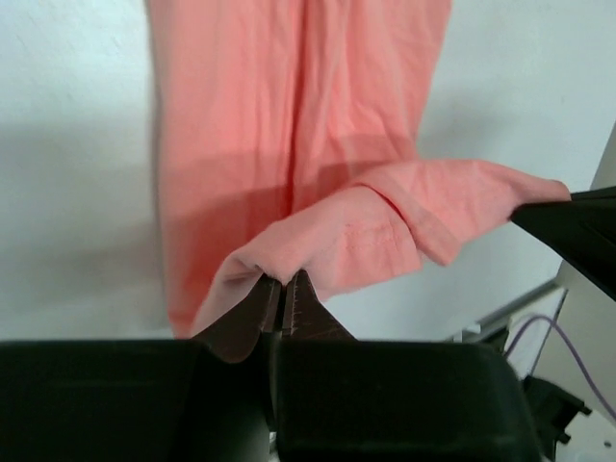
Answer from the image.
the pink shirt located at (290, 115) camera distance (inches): 9
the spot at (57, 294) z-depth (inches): 8
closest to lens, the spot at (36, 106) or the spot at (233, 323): spot at (233, 323)
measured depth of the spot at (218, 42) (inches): 7
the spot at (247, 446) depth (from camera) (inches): 3
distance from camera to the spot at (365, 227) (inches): 9
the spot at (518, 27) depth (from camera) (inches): 13
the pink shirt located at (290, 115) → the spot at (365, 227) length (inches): 3
